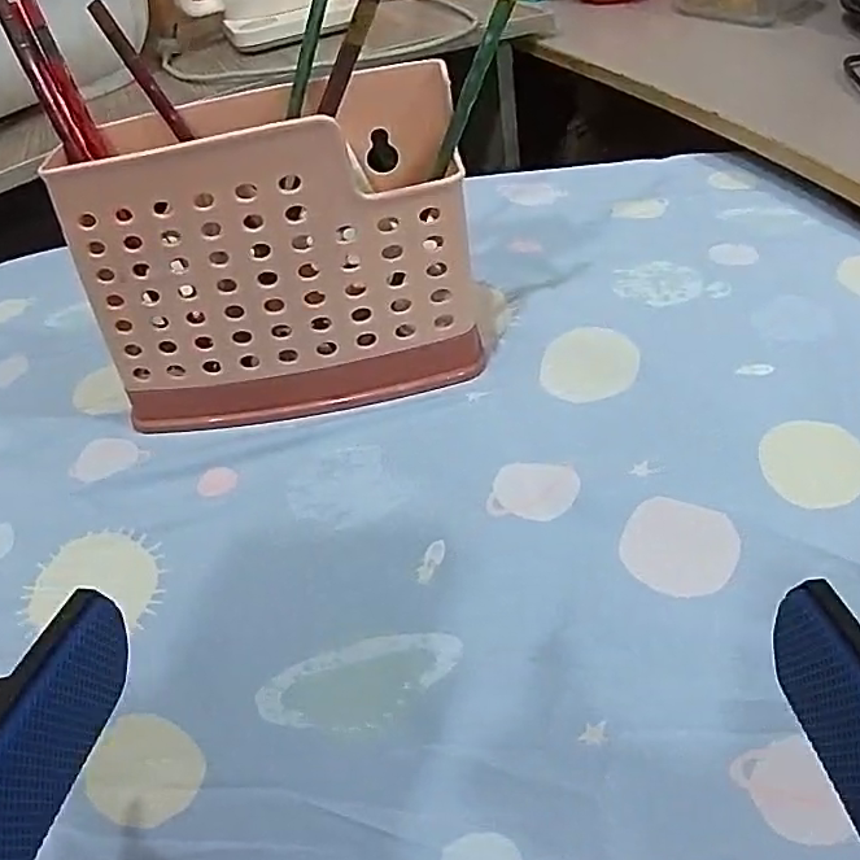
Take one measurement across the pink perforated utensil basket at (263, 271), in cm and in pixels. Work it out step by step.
Physical size ≈ 16.0 cm
Edges: (239, 93), (296, 415)
Apparent size = √((296 − 239)² + (415 − 93)²) = 327 px
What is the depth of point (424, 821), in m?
0.224
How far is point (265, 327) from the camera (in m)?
0.366
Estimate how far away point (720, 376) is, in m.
0.380
